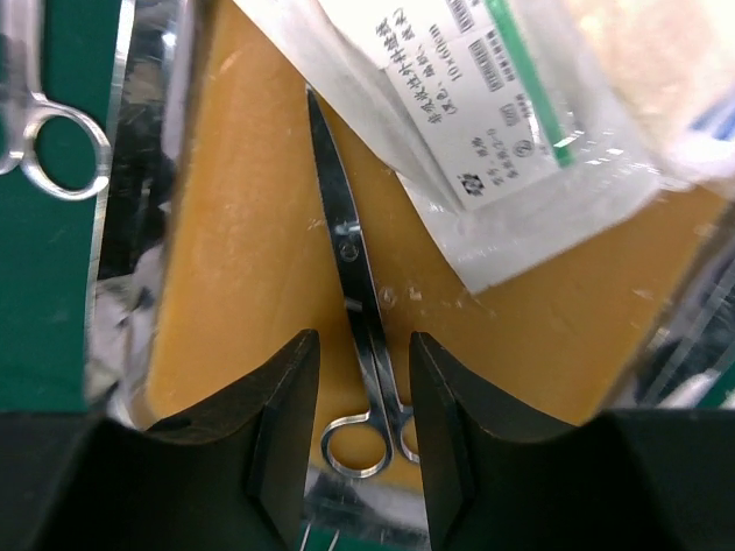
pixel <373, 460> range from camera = 16.6 centimetres
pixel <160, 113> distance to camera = 12.3 centimetres
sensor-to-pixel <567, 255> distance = 13.9 centimetres
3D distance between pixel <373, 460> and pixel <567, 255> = 9.8 centimetres
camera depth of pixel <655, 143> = 11.5 centimetres
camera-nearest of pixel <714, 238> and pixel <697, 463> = Pixel <697, 463>
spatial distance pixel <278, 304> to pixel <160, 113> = 6.4 centimetres
